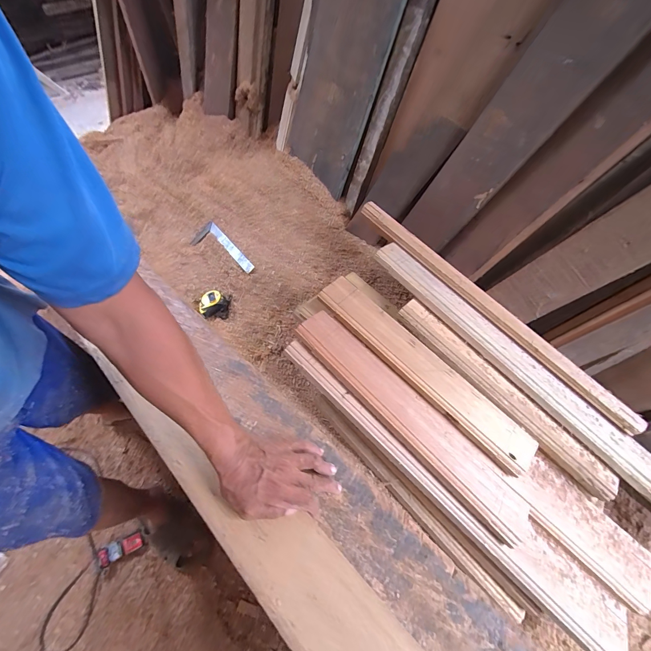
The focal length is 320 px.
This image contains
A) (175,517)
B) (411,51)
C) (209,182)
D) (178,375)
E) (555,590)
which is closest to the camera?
(178,375)

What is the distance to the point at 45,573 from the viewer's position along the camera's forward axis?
2.846 feet

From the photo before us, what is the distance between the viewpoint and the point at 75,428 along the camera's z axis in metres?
1.124

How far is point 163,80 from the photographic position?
1.455 meters

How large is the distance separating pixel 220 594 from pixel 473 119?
52.79 inches

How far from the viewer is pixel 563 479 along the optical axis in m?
0.593

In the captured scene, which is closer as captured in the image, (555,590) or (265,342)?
(555,590)

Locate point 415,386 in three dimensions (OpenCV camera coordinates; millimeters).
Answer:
(175, 119, 619)

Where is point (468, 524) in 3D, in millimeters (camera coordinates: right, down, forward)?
(237, 330, 526)

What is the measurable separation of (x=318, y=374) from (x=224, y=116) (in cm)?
119.2

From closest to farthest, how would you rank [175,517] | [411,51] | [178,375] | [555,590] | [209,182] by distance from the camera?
[178,375] < [555,590] < [411,51] < [175,517] < [209,182]

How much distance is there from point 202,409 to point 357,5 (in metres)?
0.927

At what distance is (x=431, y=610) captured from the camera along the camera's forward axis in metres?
0.393

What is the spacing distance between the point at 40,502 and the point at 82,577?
586 millimetres

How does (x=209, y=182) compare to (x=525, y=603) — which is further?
(x=209, y=182)

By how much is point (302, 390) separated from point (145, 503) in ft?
1.750

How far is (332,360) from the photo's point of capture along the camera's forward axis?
1.942ft

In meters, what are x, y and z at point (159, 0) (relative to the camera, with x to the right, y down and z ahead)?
(-0.661, -1.291, 1.261)

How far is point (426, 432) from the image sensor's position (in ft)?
1.828

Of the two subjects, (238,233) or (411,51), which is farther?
(238,233)

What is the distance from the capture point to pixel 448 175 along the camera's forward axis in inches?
28.90

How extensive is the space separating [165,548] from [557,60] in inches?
56.63

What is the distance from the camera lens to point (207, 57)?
3.833 ft
